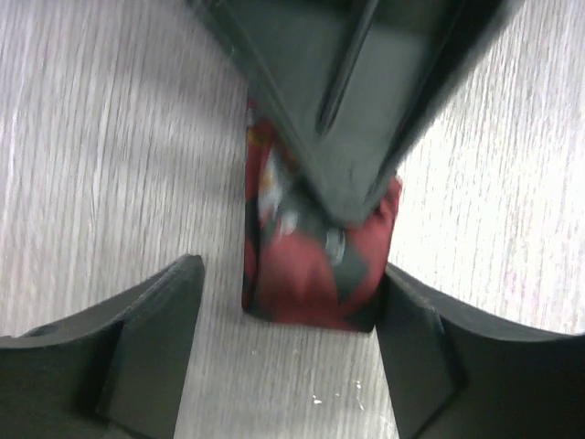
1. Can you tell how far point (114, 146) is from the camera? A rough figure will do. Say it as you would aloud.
six inches
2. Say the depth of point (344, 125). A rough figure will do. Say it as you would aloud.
four inches
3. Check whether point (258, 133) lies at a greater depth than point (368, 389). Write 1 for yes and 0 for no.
0
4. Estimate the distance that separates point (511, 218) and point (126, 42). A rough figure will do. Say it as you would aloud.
seven inches
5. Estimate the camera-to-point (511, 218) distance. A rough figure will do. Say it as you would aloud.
six inches
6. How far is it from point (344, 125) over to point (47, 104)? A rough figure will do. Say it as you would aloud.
five inches
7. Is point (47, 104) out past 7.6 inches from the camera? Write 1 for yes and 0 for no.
0
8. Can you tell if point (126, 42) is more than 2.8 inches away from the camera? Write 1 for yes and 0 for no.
1
